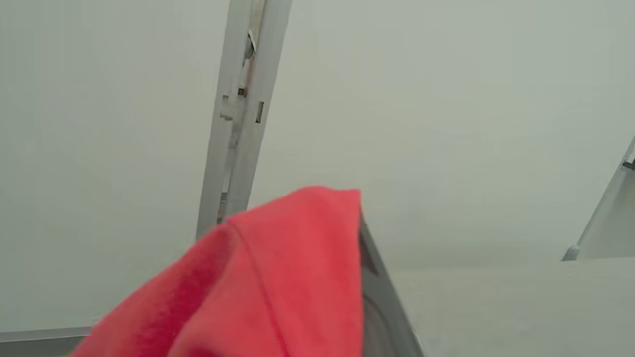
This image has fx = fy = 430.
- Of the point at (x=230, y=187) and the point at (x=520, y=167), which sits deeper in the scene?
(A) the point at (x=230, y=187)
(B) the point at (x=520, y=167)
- B
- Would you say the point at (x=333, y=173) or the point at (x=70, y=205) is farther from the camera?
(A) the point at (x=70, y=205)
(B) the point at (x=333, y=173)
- B
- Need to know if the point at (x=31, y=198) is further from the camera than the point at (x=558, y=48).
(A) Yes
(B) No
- B
